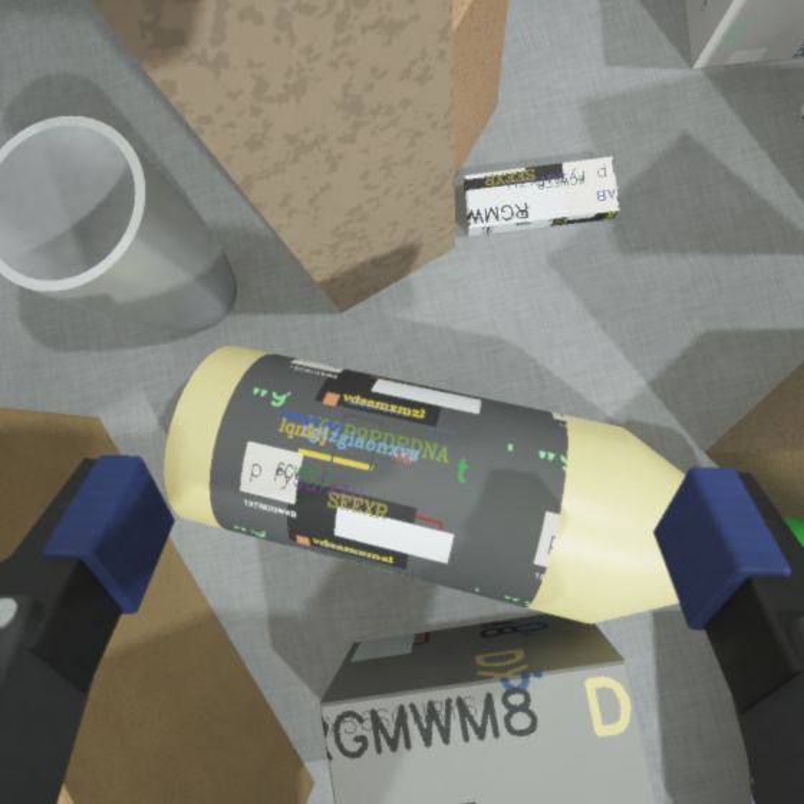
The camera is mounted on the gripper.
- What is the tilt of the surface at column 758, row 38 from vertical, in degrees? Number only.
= 0
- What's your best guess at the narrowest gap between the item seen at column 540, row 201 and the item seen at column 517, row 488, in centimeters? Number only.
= 7.3
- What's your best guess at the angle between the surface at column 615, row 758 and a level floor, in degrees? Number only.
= 0
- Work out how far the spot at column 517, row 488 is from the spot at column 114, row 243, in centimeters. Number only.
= 17.9
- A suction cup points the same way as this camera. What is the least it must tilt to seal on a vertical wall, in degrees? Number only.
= 81
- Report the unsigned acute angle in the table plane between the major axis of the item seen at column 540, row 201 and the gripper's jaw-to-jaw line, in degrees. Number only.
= 6
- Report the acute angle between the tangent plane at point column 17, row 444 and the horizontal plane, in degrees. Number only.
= 90
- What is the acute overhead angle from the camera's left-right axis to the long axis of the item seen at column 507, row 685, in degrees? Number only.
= 10
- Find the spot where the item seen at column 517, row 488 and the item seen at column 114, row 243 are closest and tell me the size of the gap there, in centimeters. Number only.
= 2.3
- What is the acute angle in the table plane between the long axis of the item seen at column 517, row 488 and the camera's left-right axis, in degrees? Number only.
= 13
